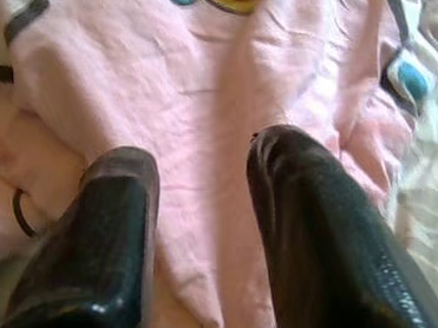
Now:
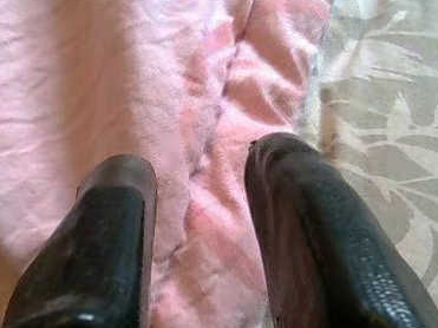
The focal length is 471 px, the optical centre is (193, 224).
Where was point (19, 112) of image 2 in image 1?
[188, 182]
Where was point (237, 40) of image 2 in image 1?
[341, 150]
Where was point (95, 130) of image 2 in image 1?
[240, 202]
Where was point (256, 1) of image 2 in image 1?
[358, 123]
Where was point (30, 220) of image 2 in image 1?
[190, 257]
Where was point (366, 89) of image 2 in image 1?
[435, 198]
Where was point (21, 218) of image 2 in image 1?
[185, 255]
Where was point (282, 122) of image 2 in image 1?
hidden
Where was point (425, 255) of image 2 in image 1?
out of view
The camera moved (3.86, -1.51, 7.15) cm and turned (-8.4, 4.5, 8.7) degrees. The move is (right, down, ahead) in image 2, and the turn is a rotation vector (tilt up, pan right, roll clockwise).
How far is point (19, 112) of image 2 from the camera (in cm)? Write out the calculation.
Same point in image 1: (188, 182)
Lens distortion: small
Corrected for the turn = (188, 182) rotated by (8.4, -4.5, -8.7) degrees = (139, 115)
Parallax in x = 139 - 19 = 120 px
Pixels from centre = 139 - 193 = -54 px
Depth = (focal length * move right - pixels from centre * move ahead) / parallax = (471 * 3.86 - (-54) * 7.15) / 120 = (1818.06 - (-386.1)) / 120 = 2204.16 / 120 = 18.4 cm
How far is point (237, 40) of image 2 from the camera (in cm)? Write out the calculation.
Same point in image 1: (341, 150)
Lens distortion: small
Corrected for the turn = (341, 150) rotated by (8.4, -4.5, -8.7) degrees = (288, 60)
Parallax in x = 288 - 237 = 51 px
Pixels from centre = 288 - 193 = 95 px
Depth = (focal length * move right - pixels from centre * move ahead) / parallax = (471 * 3.86 - 95 * 7.15) / 51 = (1818.06 - 679.25) / 51 = 1138.81 / 51 = 22.3 cm
